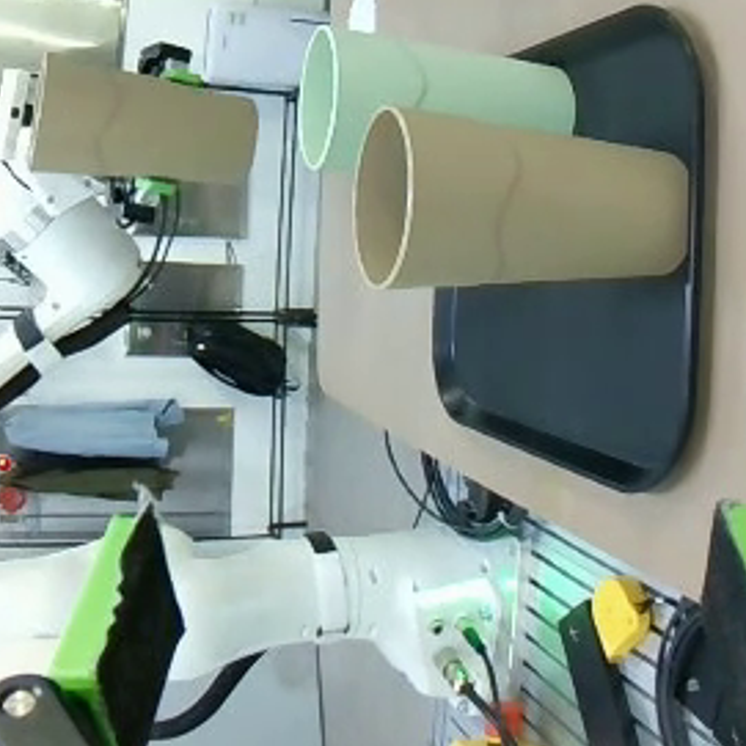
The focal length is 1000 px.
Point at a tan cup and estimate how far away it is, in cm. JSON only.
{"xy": [463, 202], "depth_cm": 43.2}
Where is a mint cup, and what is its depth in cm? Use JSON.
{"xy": [361, 75], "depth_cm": 54.6}
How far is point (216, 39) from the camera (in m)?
4.179
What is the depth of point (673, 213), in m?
0.485
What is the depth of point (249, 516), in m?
4.344
